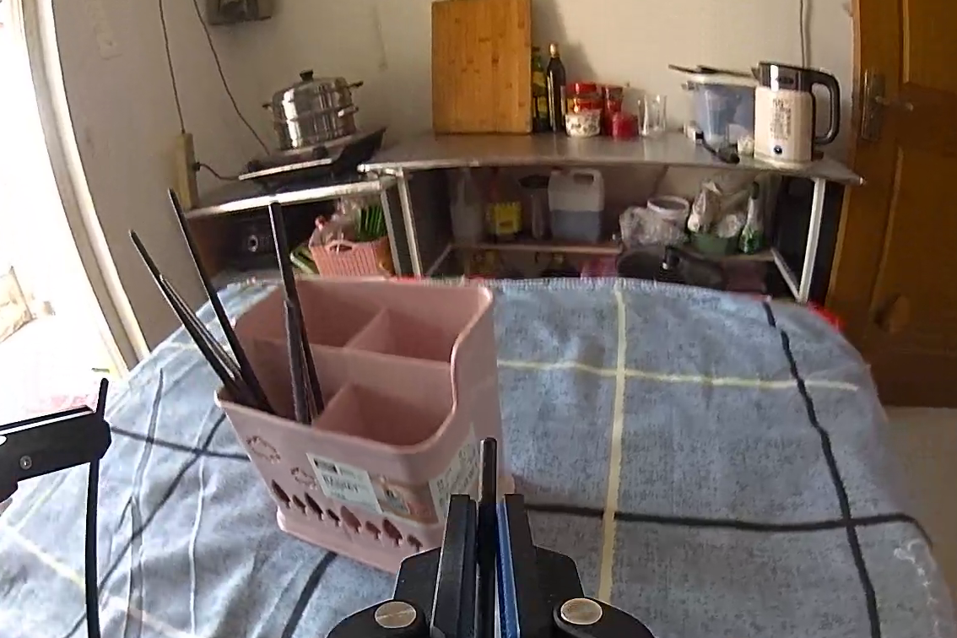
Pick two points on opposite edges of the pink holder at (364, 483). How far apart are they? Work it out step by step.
Physical size ≈ 17.1 cm
Edges: (350, 280), (368, 563)
Apparent size = √((368 - 350)² + (563 - 280)²) = 284 px
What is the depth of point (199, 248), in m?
1.417
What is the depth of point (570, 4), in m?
1.190
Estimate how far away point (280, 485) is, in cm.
29.8
